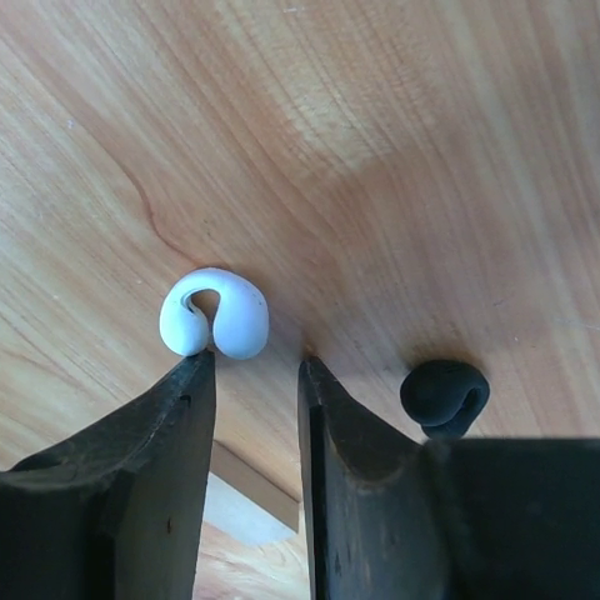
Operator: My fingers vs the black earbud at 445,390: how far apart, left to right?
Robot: Close to 5.0 cm right.
